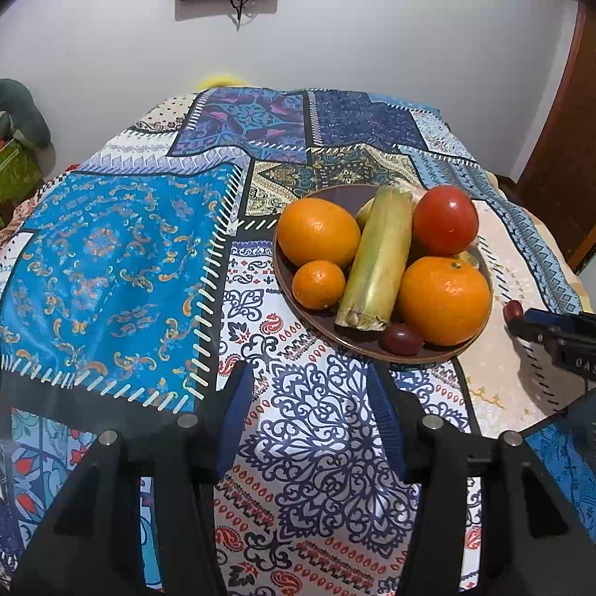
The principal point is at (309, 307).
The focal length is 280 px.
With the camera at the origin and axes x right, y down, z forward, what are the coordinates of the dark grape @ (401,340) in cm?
(5.6, 2.8, 17.0)
